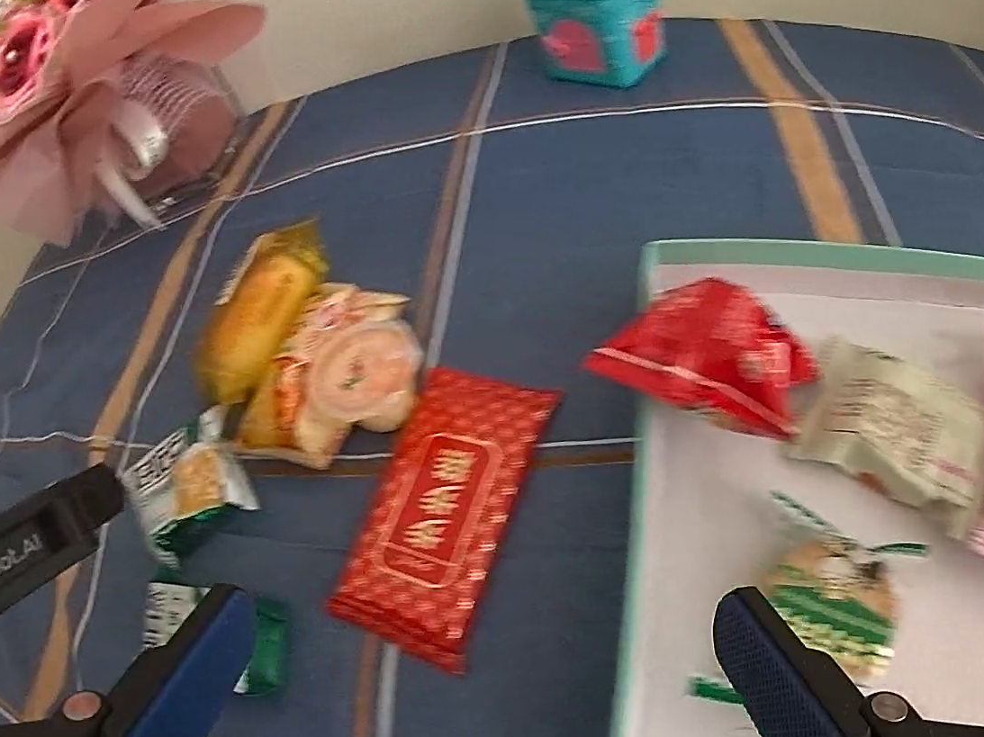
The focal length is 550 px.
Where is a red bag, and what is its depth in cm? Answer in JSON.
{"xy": [703, 353], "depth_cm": 15.9}
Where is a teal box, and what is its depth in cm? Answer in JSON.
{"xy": [596, 21], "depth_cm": 27.8}
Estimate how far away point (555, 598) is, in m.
0.189
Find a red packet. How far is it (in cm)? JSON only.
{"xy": [443, 511], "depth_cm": 20.8}
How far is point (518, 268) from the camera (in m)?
0.264
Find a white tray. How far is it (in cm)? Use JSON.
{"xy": [660, 601], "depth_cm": 17.6}
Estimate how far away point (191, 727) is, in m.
0.071
